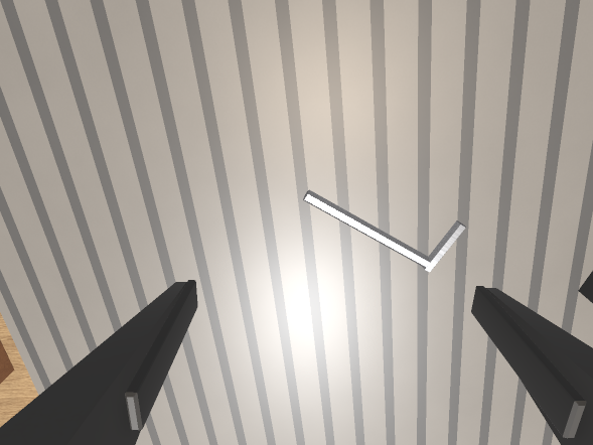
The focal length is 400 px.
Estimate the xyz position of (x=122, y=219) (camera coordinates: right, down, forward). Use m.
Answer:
(-0.098, -0.001, 0.223)

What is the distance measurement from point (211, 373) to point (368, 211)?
0.491 ft

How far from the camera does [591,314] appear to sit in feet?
0.755

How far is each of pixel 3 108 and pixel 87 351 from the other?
155mm

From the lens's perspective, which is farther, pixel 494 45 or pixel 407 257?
pixel 407 257

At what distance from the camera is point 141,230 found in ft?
0.738

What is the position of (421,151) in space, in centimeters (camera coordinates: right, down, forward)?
(6.3, -3.6, 20.0)

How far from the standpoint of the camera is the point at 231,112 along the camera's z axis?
0.198m

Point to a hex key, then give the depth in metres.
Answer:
(386, 237), 0.213 metres

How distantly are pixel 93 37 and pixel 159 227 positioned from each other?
98 mm

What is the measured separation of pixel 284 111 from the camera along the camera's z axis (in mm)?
197

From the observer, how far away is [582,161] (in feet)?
0.650

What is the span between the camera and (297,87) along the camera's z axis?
0.192 metres

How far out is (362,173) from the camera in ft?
0.677

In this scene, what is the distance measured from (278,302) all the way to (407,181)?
10.3cm

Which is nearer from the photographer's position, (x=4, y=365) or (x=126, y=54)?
(x=126, y=54)

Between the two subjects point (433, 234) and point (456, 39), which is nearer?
point (456, 39)

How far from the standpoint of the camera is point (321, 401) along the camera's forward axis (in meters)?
0.265
